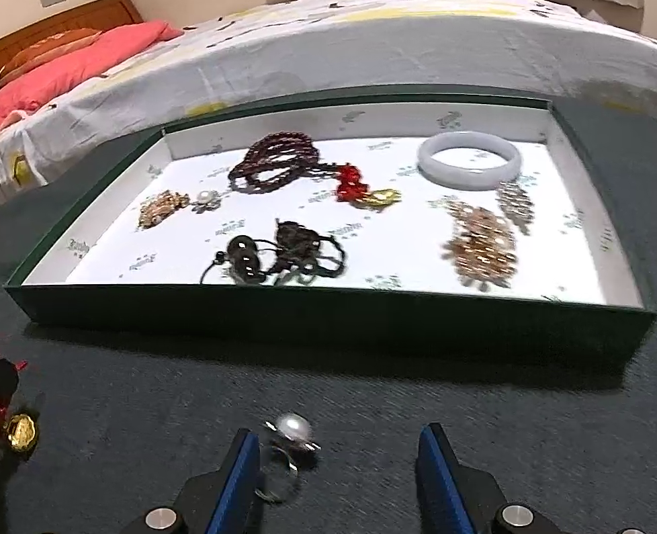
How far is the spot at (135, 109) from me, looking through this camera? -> Approx. 61.1cm.
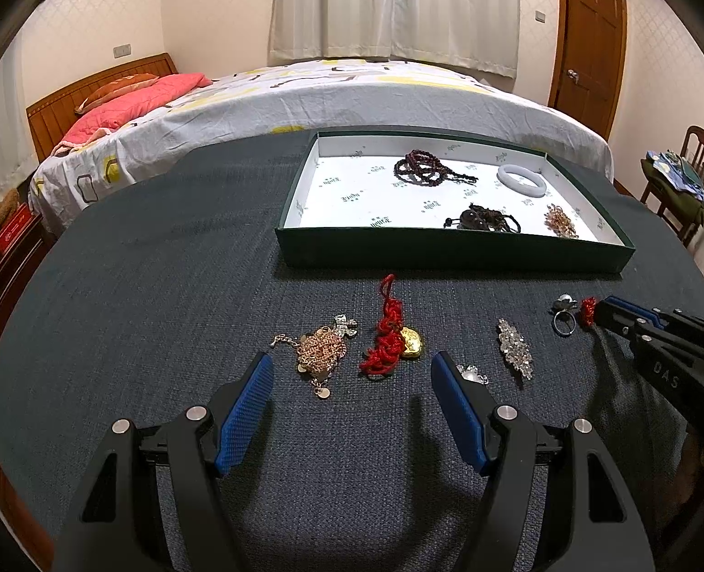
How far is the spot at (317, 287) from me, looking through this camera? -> Approx. 18.7cm.
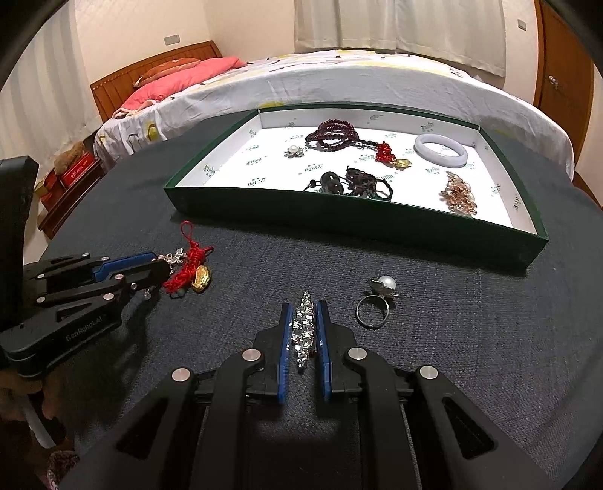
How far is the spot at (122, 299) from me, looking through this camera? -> Approx. 10.0cm.
